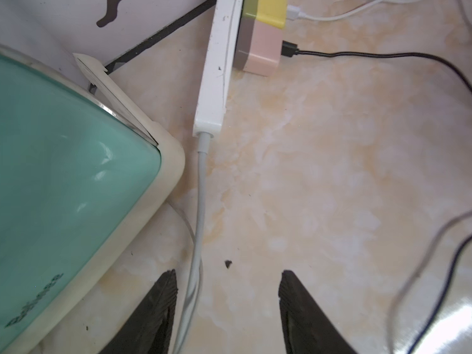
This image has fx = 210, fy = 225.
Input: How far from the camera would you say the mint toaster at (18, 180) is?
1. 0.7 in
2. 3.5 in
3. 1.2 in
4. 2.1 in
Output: 2. 3.5 in
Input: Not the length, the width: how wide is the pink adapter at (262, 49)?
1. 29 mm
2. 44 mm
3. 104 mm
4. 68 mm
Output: 2. 44 mm
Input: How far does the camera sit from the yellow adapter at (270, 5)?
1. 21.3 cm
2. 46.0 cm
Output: 1. 21.3 cm
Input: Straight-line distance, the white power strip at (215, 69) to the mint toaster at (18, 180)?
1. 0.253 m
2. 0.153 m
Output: 2. 0.153 m
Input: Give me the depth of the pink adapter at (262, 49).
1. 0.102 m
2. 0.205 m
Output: 2. 0.205 m
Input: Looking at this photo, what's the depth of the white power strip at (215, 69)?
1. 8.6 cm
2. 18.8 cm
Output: 2. 18.8 cm
